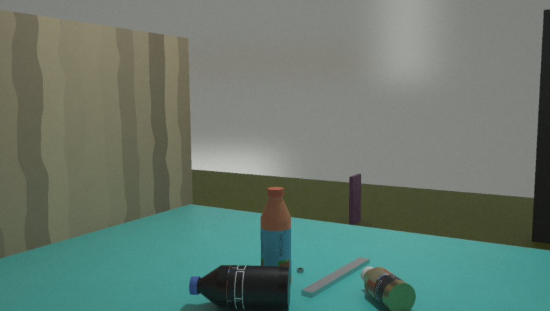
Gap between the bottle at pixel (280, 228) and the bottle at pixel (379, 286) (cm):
12.8 cm
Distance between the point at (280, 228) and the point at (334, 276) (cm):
14.9 cm
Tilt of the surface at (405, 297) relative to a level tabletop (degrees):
90°
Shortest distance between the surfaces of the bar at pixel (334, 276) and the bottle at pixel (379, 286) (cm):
5.2 cm
